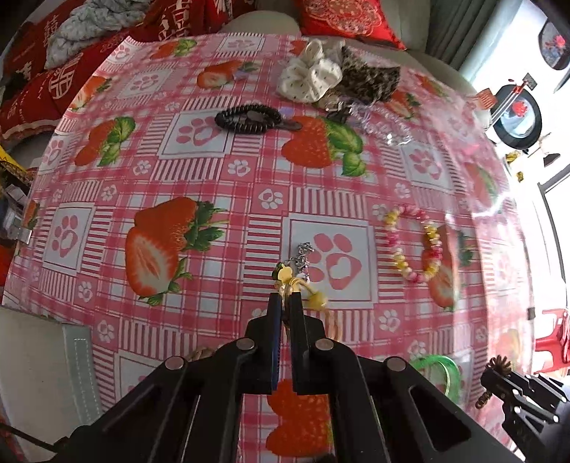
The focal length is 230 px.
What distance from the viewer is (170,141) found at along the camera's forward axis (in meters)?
0.198

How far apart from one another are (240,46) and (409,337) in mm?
462

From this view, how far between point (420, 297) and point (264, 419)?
6.26 inches

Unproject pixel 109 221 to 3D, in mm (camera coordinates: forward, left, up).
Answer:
(160, 157, 11)

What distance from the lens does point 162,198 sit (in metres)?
0.174

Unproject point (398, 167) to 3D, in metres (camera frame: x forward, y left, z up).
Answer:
(0.216, -0.120, 0.069)

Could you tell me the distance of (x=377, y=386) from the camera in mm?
61

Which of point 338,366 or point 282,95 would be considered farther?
point 282,95

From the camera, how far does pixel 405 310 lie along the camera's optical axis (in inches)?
6.34

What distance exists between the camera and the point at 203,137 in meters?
0.202

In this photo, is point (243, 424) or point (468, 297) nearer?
point (243, 424)

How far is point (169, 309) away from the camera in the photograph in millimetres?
143

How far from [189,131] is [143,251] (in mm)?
129

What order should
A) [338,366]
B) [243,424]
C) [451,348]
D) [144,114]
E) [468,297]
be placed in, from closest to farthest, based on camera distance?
[338,366]
[243,424]
[451,348]
[468,297]
[144,114]

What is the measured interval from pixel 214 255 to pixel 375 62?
435 millimetres

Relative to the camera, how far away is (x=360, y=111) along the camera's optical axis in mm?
236

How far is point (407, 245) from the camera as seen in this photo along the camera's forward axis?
183mm
